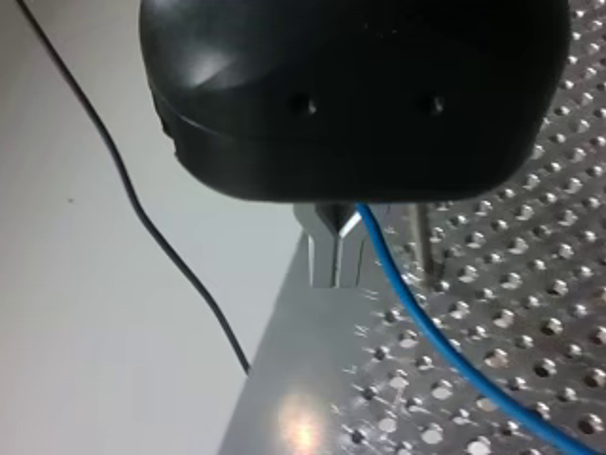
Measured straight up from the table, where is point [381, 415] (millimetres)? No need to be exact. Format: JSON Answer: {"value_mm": 0}
